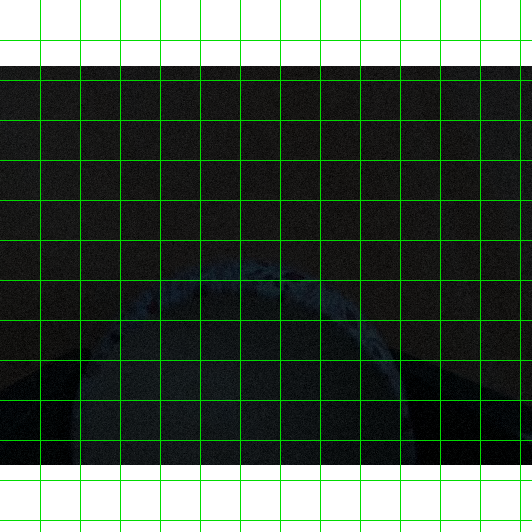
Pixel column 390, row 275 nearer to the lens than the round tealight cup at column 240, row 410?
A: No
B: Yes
A
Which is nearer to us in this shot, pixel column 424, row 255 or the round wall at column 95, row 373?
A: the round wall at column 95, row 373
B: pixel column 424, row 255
A
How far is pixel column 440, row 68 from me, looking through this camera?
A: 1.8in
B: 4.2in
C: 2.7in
B
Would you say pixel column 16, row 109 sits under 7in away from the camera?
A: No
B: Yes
B
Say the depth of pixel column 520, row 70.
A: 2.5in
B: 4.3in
B
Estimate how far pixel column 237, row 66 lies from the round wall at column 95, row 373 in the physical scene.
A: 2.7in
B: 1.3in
A
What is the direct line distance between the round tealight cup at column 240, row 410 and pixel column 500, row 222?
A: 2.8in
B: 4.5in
A
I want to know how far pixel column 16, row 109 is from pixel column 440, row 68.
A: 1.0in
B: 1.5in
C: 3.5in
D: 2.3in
C
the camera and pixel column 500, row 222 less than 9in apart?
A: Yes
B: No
A
